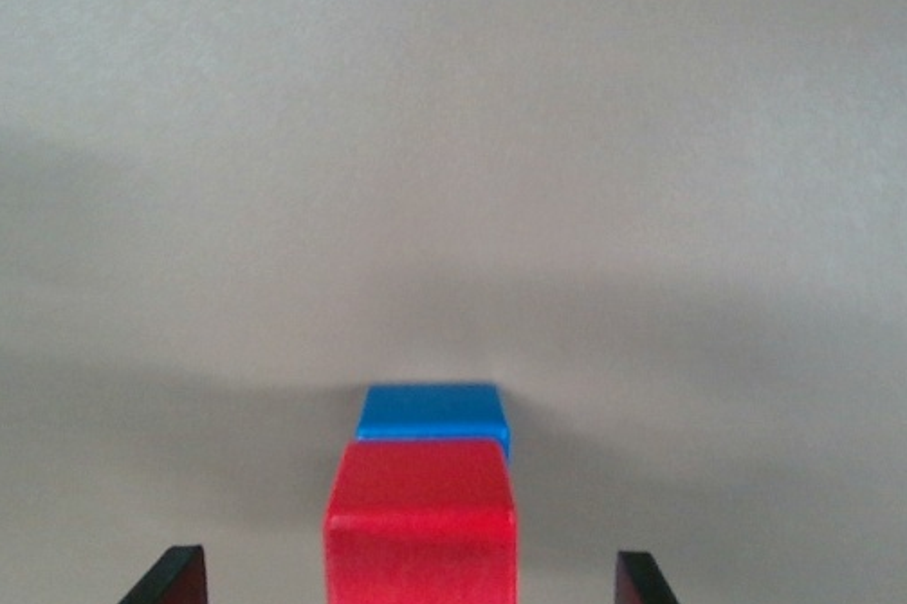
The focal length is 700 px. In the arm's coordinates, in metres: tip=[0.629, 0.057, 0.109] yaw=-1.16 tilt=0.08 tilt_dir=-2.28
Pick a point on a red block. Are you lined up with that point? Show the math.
Red block: pixel (421, 511)
Spot straight below the gripper: (419, 533)
Error right in the image ≈ 0.001 m
Error up in the image ≈ 0.004 m
Image right, in the arm's axes = (cos(yaw), sin(yaw)) = (cos(-1.16), sin(-1.16)) = (0.399, -0.917)
Image up, in the arm's axes = (-sin(yaw), cos(yaw)) = (0.917, 0.399)
Move = error right × image right + error up × image up = 0.001 × (0.399, -0.917) + 0.004 × (0.917, 0.399) = (0.004, 0.001) m
New position = tip + move = (0.629, 0.057) + (0.004, 0.001) = (0.633, 0.058) m
Length of the move = √(0.004² + 0.001²) = 0.004 m
Lined up (within 0.02 m)? 0.004 < 0.02, so yes
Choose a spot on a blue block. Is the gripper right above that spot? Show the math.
Blue block: pixel (401, 411)
Spot straight below the gripper: (419, 533)
Error right in the image ≈ -0.007 m
Error up in the image ≈ 0.013 m
Image right, in the arm's axes = (cos(yaw), sin(yaw)) = (cos(-1.16), sin(-1.16)) = (0.399, -0.917)
Image up, in the arm's axes = (-sin(yaw), cos(yaw)) = (0.917, 0.399)
Move = error right × image right + error up × image up = -0.007 × (0.399, -0.917) + 0.013 × (0.917, 0.399) = (0.009, 0.012) m
New position = tip + move = (0.629, 0.057) + (0.009, 0.012) = (0.638, 0.069) m
Length of the move = √(0.009² + 0.012²) = 0.015 m
Lined up (within 0.02 m)? 0.015 < 0.02, so yes
